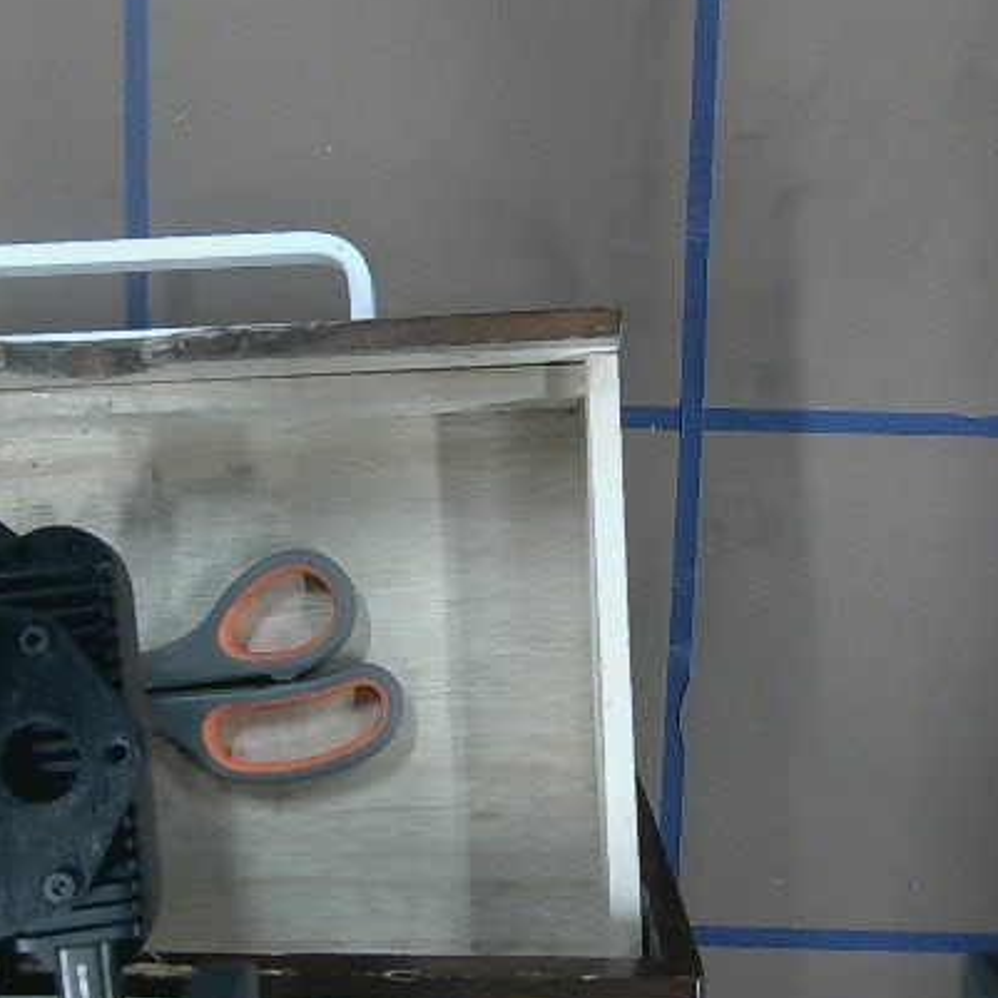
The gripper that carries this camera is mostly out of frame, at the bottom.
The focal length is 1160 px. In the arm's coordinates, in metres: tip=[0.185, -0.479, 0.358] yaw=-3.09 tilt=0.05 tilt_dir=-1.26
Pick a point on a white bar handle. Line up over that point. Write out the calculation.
White bar handle: at (292, 247)
Where the gripper would land: (561, 680)
Error right in the image ≈ -0.085 m
Error up in the image ≈ 0.147 m
Image right, in the arm's axes = (cos(yaw), sin(yaw)) = (cos(-3.09), sin(-3.09)) = (-0.999, -0.052)
Image up, in the arm's axes = (-sin(yaw), cos(yaw)) = (0.052, -0.999)
Move = error right * image right + error up * image up = -0.085 * (-0.999, -0.052) + 0.147 * (0.052, -0.999) = (0.093, -0.142) m
New position = tip + move = (0.185, -0.479) + (0.093, -0.142) = (0.278, -0.621) m
Length of the move = sqrt(0.093^2 + (-0.142)^2) = 0.170 m
Lined up to begin with (within 0.02 m)? 0.170 >= 0.02, so no
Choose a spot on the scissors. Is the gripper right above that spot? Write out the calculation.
Scissors: at (242, 693)
Where the gripper would land: (561, 680)
Error right in the image ≈ -0.107 m
Error up in the image ≈ 0.001 m
Image right, in the arm's axes = (cos(yaw), sin(yaw)) = (cos(-3.09), sin(-3.09)) = (-0.999, -0.052)
Image up, in the arm's axes = (-sin(yaw), cos(yaw)) = (0.052, -0.999)
Move = error right * image right + error up * image up = -0.107 * (-0.999, -0.052) + 0.001 * (0.052, -0.999) = (0.107, 0.005) m
New position = tip + move = (0.185, -0.479) + (0.107, 0.005) = (0.292, -0.474) m
Length of the move = sqrt(0.107^2 + 0.005^2) = 0.107 m
Lined up (within 0.02 m)? 0.107 >= 0.02, so no
